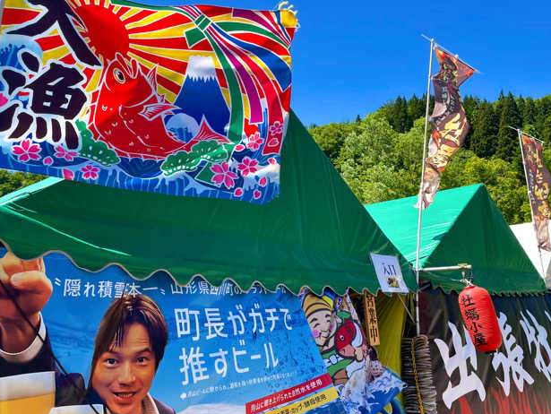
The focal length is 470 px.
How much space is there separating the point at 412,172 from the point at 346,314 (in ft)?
99.3

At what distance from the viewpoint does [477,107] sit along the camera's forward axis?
60765mm

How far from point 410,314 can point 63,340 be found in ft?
12.6

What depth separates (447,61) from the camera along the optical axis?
19.4ft

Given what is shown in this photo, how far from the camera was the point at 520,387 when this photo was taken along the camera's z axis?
20.6 feet

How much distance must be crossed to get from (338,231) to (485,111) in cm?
5921

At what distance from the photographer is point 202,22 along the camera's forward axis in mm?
3455

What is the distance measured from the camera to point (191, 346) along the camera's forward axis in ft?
10.0

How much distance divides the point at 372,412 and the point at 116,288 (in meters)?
2.51

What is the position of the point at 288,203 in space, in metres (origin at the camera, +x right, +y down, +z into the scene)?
(0.12, -0.03, 4.18)

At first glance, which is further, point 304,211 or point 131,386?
point 304,211

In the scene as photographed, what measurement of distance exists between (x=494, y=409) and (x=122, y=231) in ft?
16.6

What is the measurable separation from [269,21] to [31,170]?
228 centimetres

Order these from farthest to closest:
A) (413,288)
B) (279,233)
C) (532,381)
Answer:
1. (532,381)
2. (413,288)
3. (279,233)

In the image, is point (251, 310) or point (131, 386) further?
point (251, 310)

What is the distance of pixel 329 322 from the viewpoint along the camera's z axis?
4121 millimetres

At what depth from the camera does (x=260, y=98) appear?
3618mm

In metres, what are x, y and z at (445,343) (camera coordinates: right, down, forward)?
(1.95, 1.56, 5.32)

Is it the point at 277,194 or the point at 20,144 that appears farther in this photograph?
the point at 277,194

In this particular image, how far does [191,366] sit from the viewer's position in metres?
3.01

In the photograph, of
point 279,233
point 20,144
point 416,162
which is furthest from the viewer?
point 416,162

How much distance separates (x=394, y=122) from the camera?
209 feet

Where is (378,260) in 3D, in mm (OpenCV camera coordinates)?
(1058, 548, 4799)
